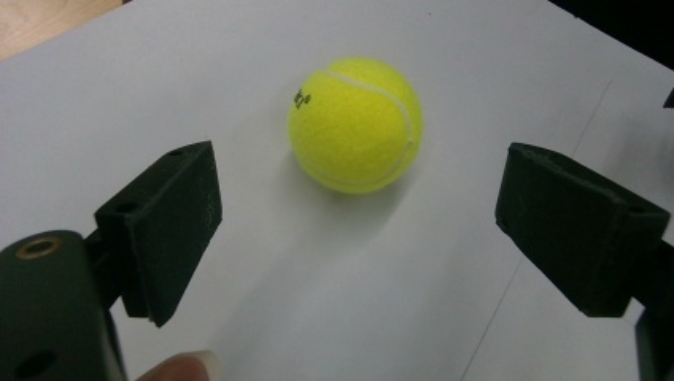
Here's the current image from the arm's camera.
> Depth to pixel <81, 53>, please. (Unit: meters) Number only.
0.209
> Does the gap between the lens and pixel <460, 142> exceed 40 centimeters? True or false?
false
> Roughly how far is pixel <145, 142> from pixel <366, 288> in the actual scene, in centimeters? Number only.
14.3
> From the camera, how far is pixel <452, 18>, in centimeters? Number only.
28.6
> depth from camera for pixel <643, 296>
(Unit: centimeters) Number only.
6.6
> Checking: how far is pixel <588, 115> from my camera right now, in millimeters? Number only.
262
